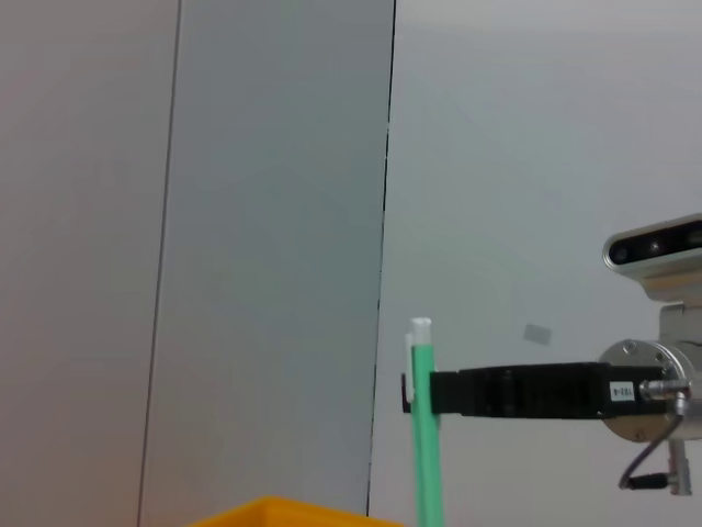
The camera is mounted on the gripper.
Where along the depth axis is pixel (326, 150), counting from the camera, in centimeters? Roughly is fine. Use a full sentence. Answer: The z-distance from the camera to pixel (326, 150) is 76 centimeters.
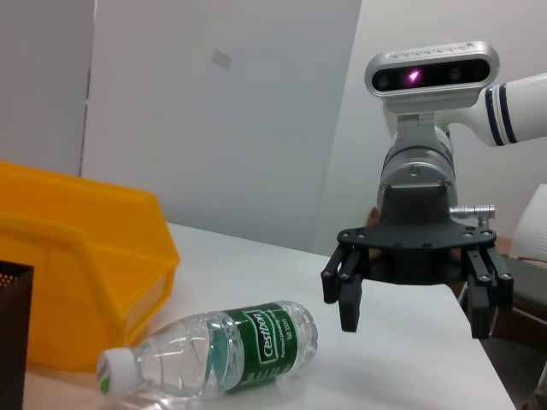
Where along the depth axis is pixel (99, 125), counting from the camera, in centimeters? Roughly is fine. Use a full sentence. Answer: The z-distance from the camera to pixel (99, 125) is 86 centimeters.
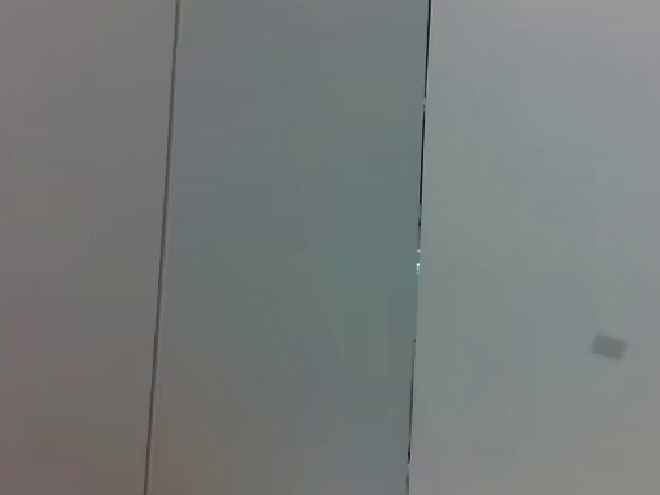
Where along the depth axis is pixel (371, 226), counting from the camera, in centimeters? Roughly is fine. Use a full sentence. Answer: The z-distance from the camera to pixel (371, 226) is 80 centimeters.
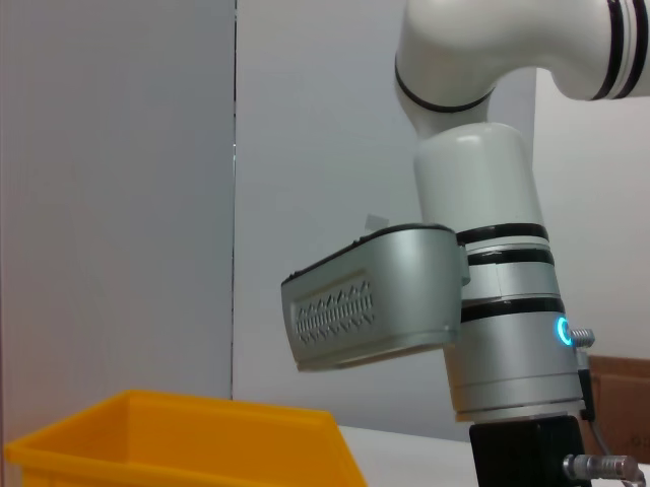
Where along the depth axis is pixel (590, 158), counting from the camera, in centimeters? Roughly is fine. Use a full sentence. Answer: The z-distance from the camera to pixel (590, 158) is 255 centimeters.
